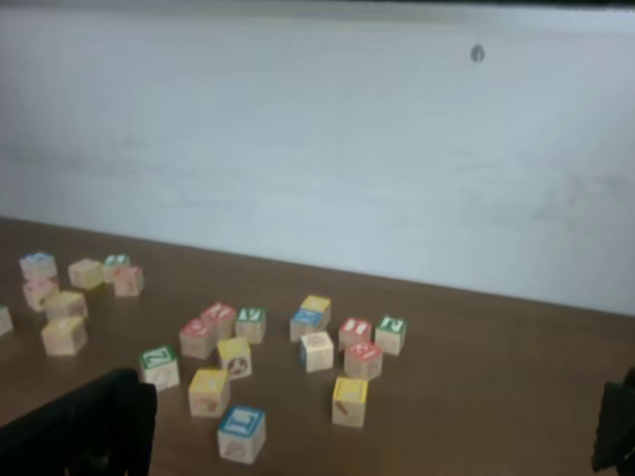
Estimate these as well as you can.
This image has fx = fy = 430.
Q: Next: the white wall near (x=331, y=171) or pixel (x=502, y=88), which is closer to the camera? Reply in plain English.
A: Pixel (x=502, y=88) is the nearer one.
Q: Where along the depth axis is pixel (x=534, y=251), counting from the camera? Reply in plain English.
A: I'd say 23.8 inches.
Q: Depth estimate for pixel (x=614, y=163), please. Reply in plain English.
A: Estimated at 20.9 inches.
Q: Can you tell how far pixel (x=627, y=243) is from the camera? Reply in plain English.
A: 22.0 inches, roughly.
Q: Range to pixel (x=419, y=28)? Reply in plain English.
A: Estimated at 21.6 inches.
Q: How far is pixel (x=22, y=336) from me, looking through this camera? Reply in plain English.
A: Around 21.2 inches.
